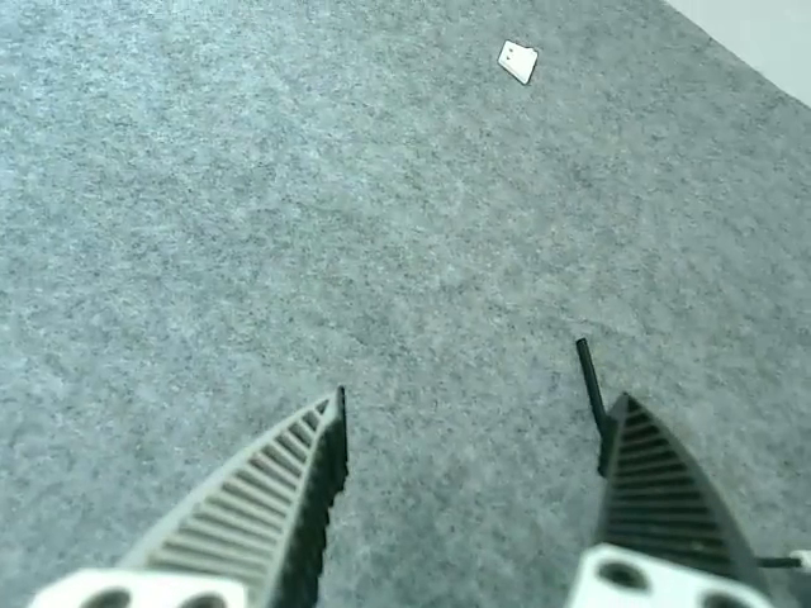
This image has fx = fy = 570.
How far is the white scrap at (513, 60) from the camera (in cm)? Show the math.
True size ≈ 1.6 cm
Endpoints: (500, 55), (534, 69)
Size in pixels = √((534 − 500)² + (69 − 55)²) = 37 px
Distance = focal length × true size / size in pixels = 570 × 1.6 / 37 = 24.6 cm
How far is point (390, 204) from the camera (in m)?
0.202
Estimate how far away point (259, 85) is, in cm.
20.6
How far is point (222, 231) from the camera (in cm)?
18.2
